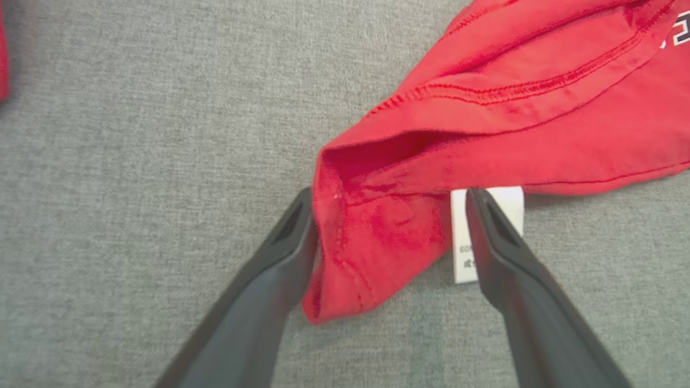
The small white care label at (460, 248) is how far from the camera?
117 millimeters
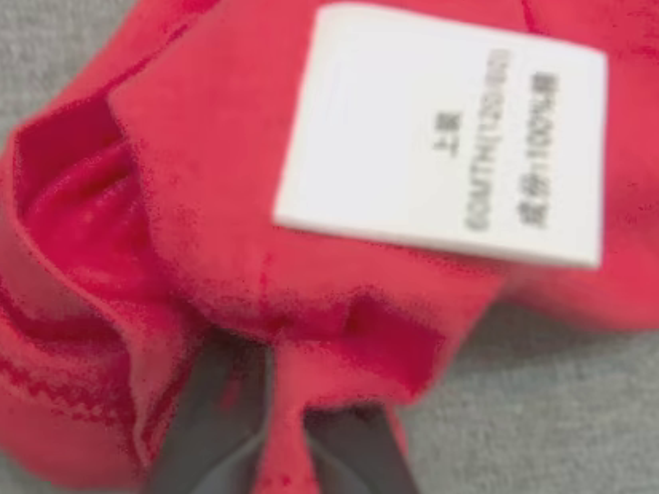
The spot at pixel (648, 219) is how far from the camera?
129 millimeters
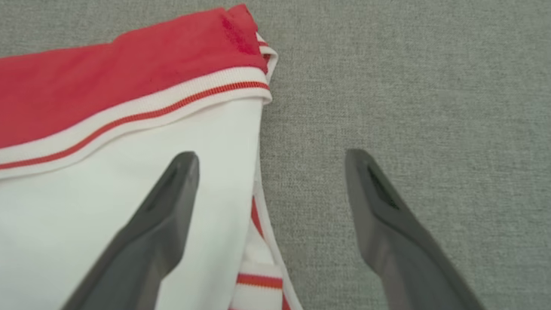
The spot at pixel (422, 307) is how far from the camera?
68 millimeters
